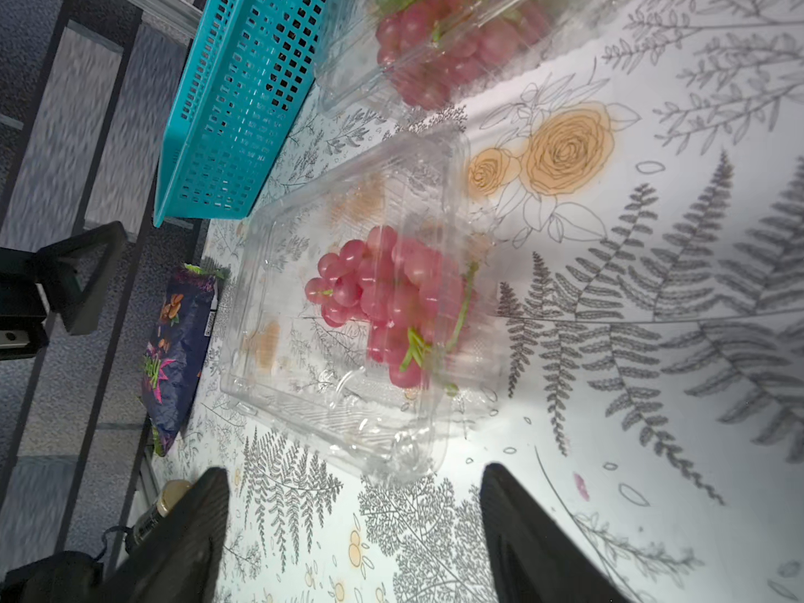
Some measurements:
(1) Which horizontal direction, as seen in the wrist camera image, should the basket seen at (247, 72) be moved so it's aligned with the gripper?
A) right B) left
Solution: A
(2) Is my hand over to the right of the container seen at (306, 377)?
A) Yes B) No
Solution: A
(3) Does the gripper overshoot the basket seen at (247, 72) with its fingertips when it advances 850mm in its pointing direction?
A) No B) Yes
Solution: B
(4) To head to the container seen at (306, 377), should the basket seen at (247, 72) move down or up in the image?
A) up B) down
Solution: B
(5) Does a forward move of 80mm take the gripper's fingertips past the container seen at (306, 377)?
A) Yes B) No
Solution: B
